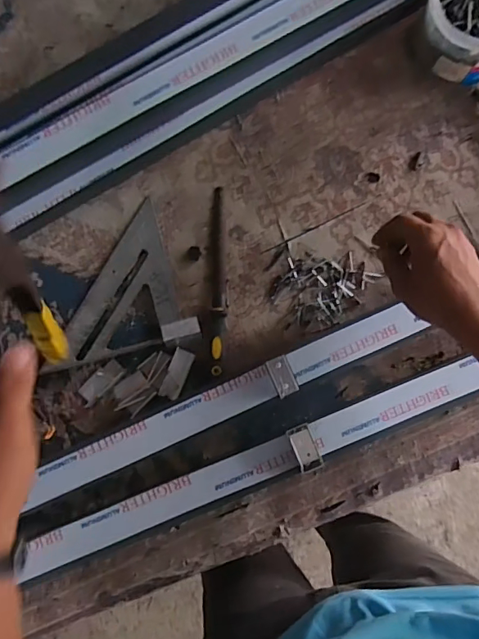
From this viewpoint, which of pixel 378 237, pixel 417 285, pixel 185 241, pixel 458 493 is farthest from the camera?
pixel 458 493

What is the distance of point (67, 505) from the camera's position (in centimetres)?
56.4

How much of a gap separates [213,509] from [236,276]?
281 millimetres

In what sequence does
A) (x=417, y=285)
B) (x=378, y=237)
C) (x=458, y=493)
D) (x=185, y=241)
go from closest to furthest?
1. (x=417, y=285)
2. (x=378, y=237)
3. (x=185, y=241)
4. (x=458, y=493)

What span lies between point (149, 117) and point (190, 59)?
8.0 centimetres

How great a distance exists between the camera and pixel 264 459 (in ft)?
1.759

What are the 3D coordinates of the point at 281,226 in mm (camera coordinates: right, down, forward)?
(51, -113, 592)

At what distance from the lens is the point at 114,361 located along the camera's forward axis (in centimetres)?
57.7

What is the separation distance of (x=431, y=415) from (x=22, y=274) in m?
0.458

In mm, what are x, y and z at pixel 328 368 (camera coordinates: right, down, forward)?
(103, 57, 548)

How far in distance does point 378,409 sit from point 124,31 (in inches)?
22.25

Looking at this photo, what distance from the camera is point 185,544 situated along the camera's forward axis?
55.0cm

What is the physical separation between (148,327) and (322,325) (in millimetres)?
208

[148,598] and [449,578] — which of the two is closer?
[449,578]

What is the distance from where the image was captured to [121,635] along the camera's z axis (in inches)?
49.46

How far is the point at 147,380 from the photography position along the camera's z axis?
22.11 inches

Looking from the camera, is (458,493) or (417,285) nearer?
(417,285)

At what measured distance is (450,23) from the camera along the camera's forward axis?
532mm

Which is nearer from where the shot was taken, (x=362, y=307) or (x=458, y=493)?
(x=362, y=307)

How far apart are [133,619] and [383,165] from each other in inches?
50.50

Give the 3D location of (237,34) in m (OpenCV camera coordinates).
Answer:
(-0.001, -0.325, 0.566)

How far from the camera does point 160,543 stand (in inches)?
21.61

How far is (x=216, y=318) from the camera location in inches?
22.73
